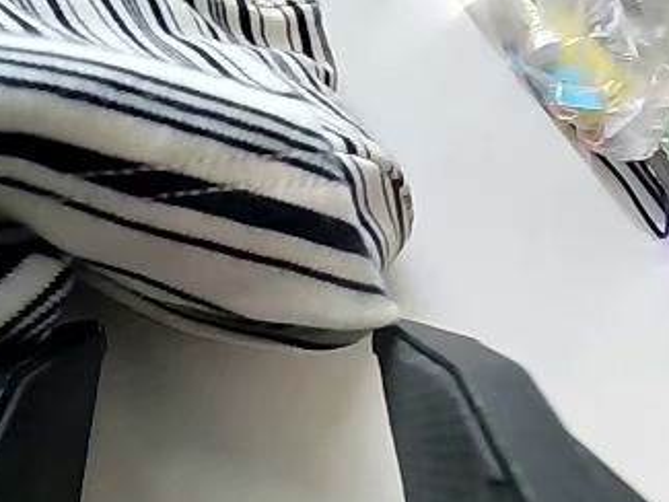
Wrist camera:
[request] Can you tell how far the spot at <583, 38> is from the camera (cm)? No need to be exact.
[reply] about 53 cm
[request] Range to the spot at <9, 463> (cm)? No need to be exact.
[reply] about 6 cm
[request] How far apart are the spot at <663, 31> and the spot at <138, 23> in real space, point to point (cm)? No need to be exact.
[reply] about 52 cm
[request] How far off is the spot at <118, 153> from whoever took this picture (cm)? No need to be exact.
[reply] about 7 cm
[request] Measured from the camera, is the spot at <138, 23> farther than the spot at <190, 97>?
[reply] yep
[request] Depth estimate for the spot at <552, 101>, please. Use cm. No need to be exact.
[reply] about 53 cm
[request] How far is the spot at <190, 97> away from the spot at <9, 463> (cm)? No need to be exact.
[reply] about 5 cm
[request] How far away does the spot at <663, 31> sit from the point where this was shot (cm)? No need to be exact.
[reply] about 55 cm
